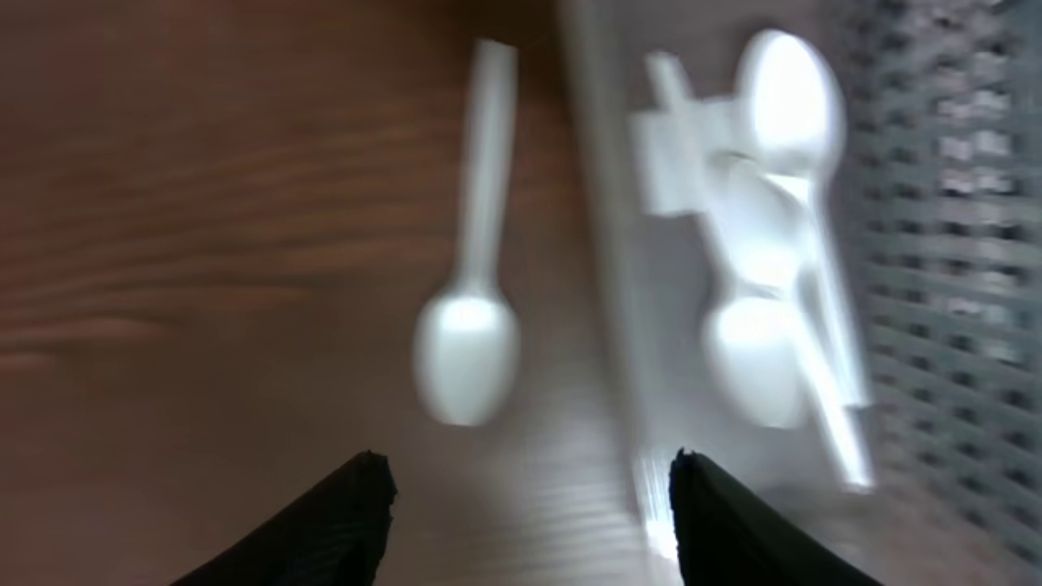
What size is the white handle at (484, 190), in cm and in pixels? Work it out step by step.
Actual size ≈ 10.4 cm
Endpoints: (475, 285), (498, 45)
Apparent size = √((498 − 475)² + (285 − 45)²) = 241 px
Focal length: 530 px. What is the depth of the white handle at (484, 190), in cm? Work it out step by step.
Distance from the camera = focal length × actual size / apparent size = 530 × 10.4 / 241 = 22.9 cm
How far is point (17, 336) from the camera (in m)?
0.252
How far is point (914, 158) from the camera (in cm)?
18.7
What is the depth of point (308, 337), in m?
0.248
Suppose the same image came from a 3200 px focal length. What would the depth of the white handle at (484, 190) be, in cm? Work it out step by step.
Distance from the camera = focal length × actual size / apparent size = 3200 × 10.4 / 241 = 138.1 cm
